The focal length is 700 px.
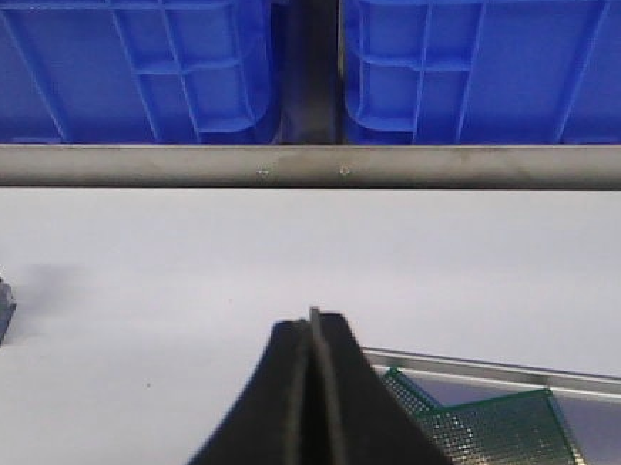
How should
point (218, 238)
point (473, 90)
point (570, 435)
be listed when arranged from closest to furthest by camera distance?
point (570, 435)
point (473, 90)
point (218, 238)

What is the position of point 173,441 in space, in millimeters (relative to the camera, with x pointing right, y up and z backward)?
(-72, -108, -375)

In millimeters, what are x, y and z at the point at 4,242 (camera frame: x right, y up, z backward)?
(-203, -6, -467)

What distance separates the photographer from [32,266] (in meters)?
0.453

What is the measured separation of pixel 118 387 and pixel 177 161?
161 millimetres

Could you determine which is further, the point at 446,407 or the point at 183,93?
the point at 183,93

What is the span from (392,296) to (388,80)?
0.133 meters

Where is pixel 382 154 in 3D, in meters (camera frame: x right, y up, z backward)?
(0.048, 0.053, -0.470)

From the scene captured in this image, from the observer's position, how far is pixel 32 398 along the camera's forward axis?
39.2cm

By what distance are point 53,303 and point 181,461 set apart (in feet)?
0.441

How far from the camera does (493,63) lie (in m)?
0.410

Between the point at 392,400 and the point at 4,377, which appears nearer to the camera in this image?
the point at 392,400

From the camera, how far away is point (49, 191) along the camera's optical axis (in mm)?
498

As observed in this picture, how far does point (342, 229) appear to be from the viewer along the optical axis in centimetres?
46.3

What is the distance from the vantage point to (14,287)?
1.452ft

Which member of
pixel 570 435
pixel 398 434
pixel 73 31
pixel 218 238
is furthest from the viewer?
pixel 218 238

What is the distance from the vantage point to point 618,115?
17.48 inches

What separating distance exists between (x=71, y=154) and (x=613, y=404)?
1.204 feet

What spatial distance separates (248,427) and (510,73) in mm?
376

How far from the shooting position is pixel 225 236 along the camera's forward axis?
464mm

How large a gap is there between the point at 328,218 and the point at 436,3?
161mm

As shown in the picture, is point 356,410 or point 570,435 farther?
point 570,435

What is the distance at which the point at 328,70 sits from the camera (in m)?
0.504
